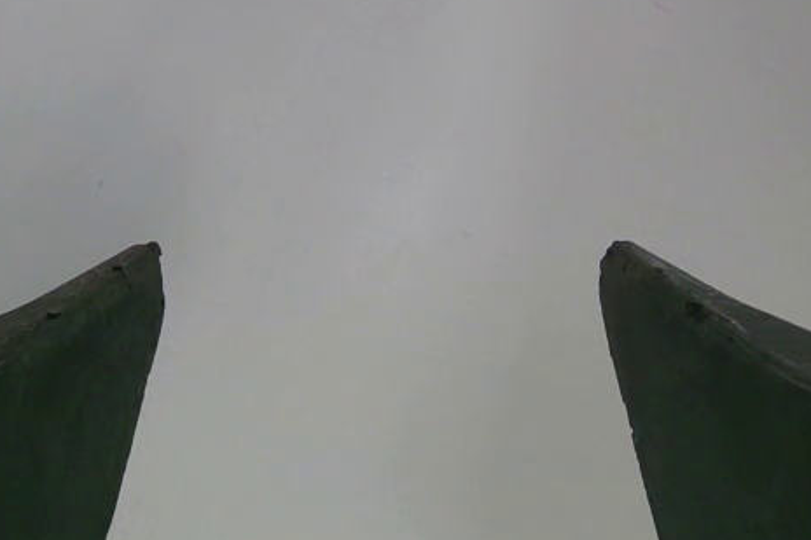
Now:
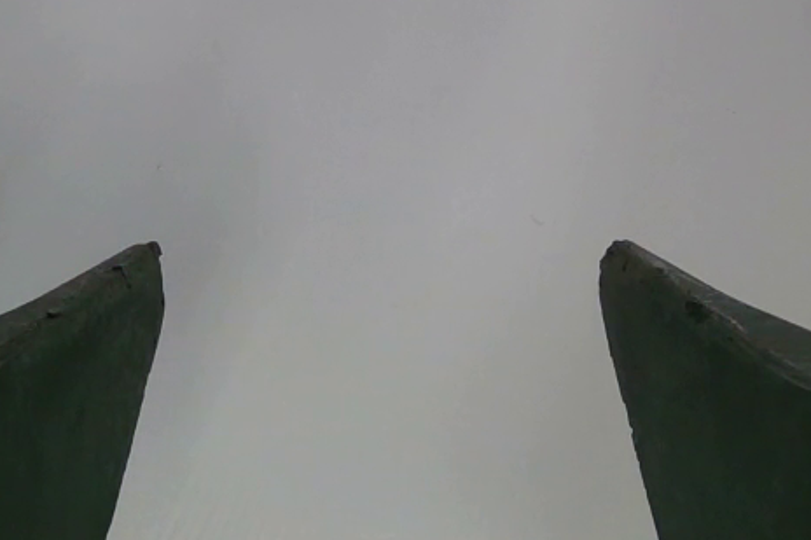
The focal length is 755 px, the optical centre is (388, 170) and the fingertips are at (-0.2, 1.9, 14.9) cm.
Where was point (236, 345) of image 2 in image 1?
[181, 353]
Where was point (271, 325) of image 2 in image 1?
[215, 334]
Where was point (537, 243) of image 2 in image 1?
[481, 254]
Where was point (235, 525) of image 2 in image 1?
[185, 532]
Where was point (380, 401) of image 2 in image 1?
[328, 408]
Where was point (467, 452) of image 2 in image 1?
[417, 459]
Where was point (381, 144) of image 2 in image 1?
[318, 158]
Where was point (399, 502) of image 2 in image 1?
[350, 508]
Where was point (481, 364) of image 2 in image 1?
[430, 371]
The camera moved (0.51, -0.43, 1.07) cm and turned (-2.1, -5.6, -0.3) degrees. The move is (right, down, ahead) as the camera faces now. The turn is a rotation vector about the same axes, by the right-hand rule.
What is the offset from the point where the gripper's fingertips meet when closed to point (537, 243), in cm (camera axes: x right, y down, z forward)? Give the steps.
Same point in image 1: (481, 254)
Lens distortion: too large to triangulate
Estimated depth ~ 35.5 cm
Right of the camera = (x - centre x) * depth / focal length = (537 - 388) * 35.5 / 755 = 7.0 cm
Down from the camera = (y - centre y) * depth / focal length = (243 - 170) * 35.5 / 755 = 3.4 cm
From the fingertips = (right, down, depth) - fingertips = (7.0, 3.4, 35.5) - (-0.2, 1.9, 14.9) = (7.2, 1.5, 20.6) cm
Between the fingers? no
